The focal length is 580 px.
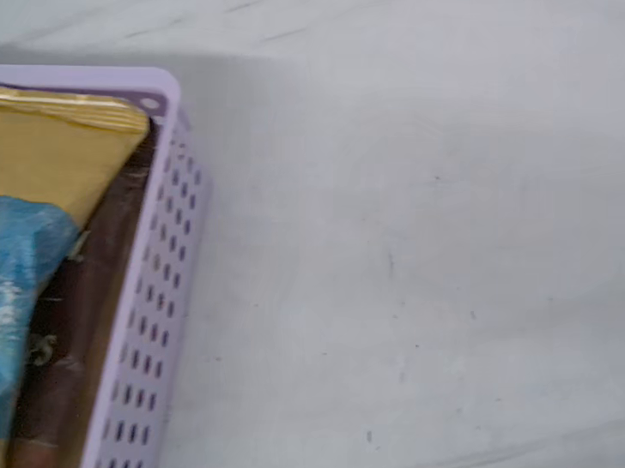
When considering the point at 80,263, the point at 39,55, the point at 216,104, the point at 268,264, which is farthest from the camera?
the point at 39,55

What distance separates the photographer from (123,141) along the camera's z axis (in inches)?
11.13

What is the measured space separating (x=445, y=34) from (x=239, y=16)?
0.148 metres

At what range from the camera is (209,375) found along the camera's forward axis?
325 mm

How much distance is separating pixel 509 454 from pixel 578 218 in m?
0.129

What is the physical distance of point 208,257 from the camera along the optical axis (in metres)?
0.348

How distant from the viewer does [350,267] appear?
13.10 inches

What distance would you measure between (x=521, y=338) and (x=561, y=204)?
0.079m

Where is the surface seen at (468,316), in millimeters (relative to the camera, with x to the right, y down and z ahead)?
(86, 41, 313)

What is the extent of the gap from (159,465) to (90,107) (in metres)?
0.173

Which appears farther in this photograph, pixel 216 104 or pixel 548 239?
pixel 216 104

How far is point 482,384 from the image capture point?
30.0 cm

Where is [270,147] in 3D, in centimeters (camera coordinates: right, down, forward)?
(-2.6, -5.2, 36.7)

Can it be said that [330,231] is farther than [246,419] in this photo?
Yes

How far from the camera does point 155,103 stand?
30.7 cm

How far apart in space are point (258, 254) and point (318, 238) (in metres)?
0.036

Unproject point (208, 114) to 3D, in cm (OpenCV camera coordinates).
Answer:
(-6.7, -7.5, 38.4)

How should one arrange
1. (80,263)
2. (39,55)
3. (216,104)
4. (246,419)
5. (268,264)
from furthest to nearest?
(39,55) → (216,104) → (268,264) → (246,419) → (80,263)

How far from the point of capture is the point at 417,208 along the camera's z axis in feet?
1.111

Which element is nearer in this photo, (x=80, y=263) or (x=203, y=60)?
(x=80, y=263)

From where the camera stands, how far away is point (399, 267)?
12.92 inches

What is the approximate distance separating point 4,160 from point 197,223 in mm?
100

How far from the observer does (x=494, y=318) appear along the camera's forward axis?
31.0cm
